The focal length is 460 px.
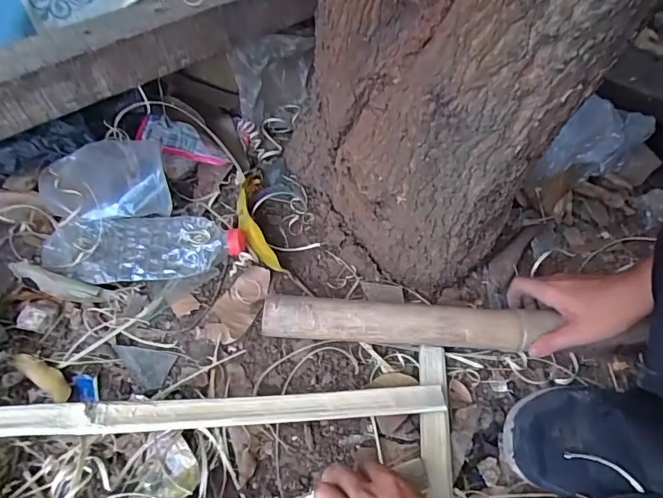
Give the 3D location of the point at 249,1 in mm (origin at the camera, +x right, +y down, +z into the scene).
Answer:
(-91, -274, 506)

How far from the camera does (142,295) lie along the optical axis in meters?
0.52

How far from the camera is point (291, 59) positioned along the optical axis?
2.067 feet

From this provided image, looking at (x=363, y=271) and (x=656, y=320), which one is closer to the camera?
(x=656, y=320)

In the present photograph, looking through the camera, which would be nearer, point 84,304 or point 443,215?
point 443,215

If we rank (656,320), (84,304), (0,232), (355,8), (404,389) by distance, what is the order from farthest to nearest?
(0,232) > (84,304) > (404,389) > (355,8) > (656,320)

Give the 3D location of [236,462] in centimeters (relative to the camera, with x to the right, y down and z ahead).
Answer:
(-9.2, 20.6, 44.1)

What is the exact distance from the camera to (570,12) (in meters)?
0.28

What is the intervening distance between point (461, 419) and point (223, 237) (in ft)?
1.09

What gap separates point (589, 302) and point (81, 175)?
23.40 inches

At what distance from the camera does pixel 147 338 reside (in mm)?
502

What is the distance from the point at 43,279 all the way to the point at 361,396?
0.37m

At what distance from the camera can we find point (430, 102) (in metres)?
0.37

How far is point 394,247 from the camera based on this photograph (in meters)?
0.51

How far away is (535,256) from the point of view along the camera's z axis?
1.998ft

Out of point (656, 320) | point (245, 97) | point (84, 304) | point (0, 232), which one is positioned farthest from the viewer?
point (245, 97)

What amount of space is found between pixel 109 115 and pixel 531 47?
0.52 m

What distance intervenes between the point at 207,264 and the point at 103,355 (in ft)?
0.48

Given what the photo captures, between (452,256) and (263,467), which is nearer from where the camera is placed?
(263,467)

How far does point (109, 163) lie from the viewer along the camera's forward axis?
1.854ft

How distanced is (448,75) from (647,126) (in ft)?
1.40

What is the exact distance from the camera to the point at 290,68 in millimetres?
649

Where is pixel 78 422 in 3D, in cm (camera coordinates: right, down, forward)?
(-22.7, 15.6, 41.0)
